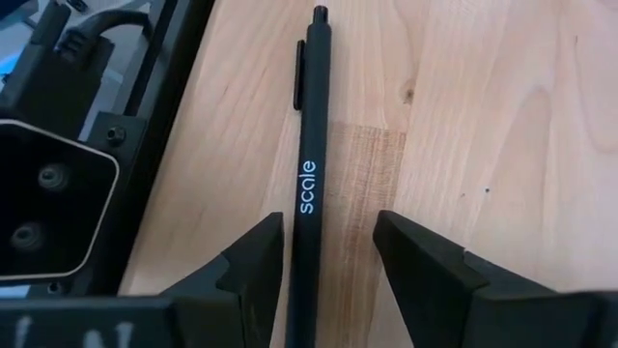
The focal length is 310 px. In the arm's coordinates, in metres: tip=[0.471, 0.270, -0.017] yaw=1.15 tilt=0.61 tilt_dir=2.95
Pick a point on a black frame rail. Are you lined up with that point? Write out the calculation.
Black frame rail: pixel (165, 67)
Going straight down, the gripper lands at: (338, 226)
Error right in the picture ~ -0.062 m
Error up in the picture ~ 0.058 m
Picture right, in the arm's axes = (cos(yaw), sin(yaw)) = (cos(1.15), sin(1.15)) = (0.408, 0.913)
Picture up, in the arm's axes = (-sin(yaw), cos(yaw)) = (-0.913, 0.408)
Move = error right * picture right + error up * picture up = -0.062 * (0.408, 0.913) + 0.058 * (-0.913, 0.408) = (-0.078, -0.033) m
Target = tip + move = (0.471, 0.270) + (-0.078, -0.033) = (0.393, 0.237) m
Length of the move = sqrt((-0.078)**2 + (-0.033)**2) = 0.085 m
Lined up (within 0.02 m)? 0.085 >= 0.02, so no
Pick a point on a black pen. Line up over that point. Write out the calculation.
Black pen: pixel (309, 145)
Going straight down, the gripper lands at: (338, 226)
Error right in the picture ~ -0.008 m
Error up in the picture ~ 0.025 m
Picture right, in the arm's axes = (cos(yaw), sin(yaw)) = (cos(1.15), sin(1.15)) = (0.408, 0.913)
Picture up, in the arm's axes = (-sin(yaw), cos(yaw)) = (-0.913, 0.408)
Move = error right * picture right + error up * picture up = -0.008 * (0.408, 0.913) + 0.025 * (-0.913, 0.408) = (-0.026, 0.003) m
Target = tip + move = (0.471, 0.270) + (-0.026, 0.003) = (0.445, 0.273) m
Length of the move = sqrt((-0.026)**2 + 0.003**2) = 0.026 m
Already lined up (within 0.02 m)? 0.026 >= 0.02, so no
